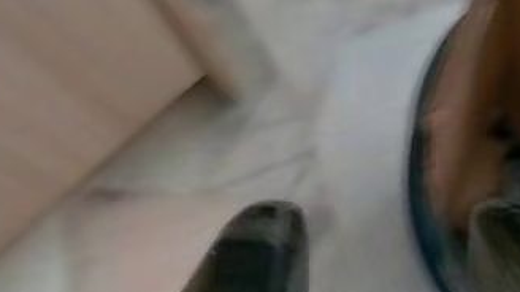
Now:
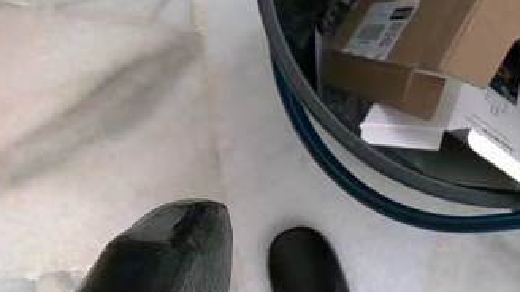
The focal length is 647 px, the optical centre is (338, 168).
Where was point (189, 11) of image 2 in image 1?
[319, 188]
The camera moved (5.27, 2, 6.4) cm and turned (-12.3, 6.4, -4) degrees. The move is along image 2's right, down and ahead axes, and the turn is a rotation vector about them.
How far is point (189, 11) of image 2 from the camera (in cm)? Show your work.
Match in image 1: (319, 188)
Lens distortion: small
With the camera's turn undone = (319, 188) rotated by (12.3, -6.4, 4) degrees = (249, 43)
Parallax in x = 249 - 189 = 60 px
Pixels from centre = 249 - 338 = -89 px
Depth = (focal length × move right - pixels from centre × move ahead) / parallax = (647 × 5.27 - (-89) × 6.4) / 60 = (3409.69 - (-569.6)) / 60 = 3979.29 / 60 = 66.3 cm
